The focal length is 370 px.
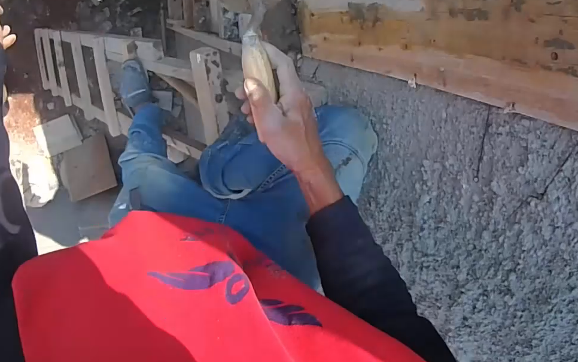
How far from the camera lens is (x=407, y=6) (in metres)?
0.429

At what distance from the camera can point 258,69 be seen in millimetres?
398

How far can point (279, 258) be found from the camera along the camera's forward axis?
64.4 centimetres

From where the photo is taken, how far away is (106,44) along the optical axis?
1.280 m

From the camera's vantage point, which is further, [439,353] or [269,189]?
[269,189]

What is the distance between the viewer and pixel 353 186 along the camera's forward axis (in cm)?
57.5

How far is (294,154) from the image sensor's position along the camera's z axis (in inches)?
15.66

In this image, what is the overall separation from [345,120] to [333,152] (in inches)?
2.31

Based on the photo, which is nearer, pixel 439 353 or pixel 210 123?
pixel 439 353

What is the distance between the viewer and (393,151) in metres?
0.568

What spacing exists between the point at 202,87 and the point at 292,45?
0.235 metres

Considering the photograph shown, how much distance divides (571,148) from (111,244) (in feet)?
1.538

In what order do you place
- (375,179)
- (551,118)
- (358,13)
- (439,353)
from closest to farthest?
1. (551,118)
2. (439,353)
3. (358,13)
4. (375,179)

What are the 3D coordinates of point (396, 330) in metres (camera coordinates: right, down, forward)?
(0.116, 0.171, 0.377)

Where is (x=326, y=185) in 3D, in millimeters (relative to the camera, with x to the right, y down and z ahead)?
(41, 5, 401)

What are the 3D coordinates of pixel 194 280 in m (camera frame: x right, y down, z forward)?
(-0.087, 0.095, 0.329)

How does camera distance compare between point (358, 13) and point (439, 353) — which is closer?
point (439, 353)

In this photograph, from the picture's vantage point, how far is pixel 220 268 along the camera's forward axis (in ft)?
1.168

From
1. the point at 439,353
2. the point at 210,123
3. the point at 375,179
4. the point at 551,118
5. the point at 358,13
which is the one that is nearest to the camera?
the point at 551,118

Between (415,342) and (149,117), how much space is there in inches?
37.91

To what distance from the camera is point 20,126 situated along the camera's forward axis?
268.1 centimetres

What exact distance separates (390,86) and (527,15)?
266mm

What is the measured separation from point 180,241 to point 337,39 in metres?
0.434
